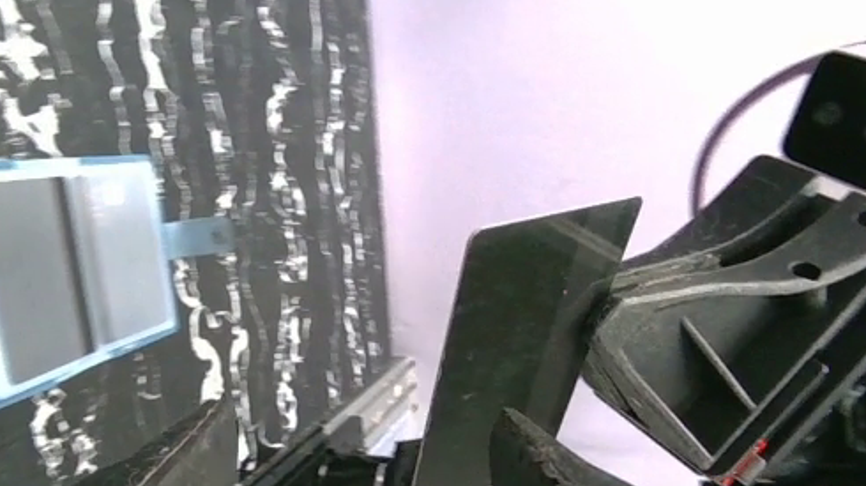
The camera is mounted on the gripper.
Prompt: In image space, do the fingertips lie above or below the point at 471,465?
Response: above

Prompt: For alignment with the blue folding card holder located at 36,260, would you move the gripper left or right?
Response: left

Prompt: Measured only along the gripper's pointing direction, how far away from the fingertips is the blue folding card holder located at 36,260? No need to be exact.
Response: about 13 cm

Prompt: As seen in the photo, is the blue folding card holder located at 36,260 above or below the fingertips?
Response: above

